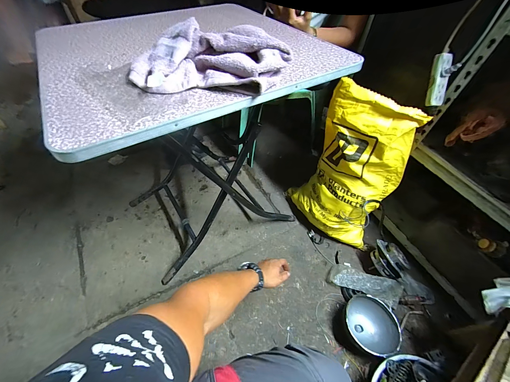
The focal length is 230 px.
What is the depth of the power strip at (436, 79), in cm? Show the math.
Endpoints: (445, 52), (433, 107)
Physical size ≈ 16.2 cm
Size in pixels = √((445 − 433)² + (107 − 52)²) = 56 px
Distance from the camera = focal length × physical size ÷ size in pixels = 230 × 16.2 ÷ 56 = 66.5 cm
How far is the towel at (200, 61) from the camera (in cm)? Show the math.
Endpoints: (136, 58), (291, 61)
Physical size ≈ 27.2 cm
Size in pixels = √((291 − 136)² + (61 − 58)²) = 155 px
Distance from the camera = focal length × physical size ÷ size in pixels = 230 × 27.2 ÷ 155 = 40.4 cm
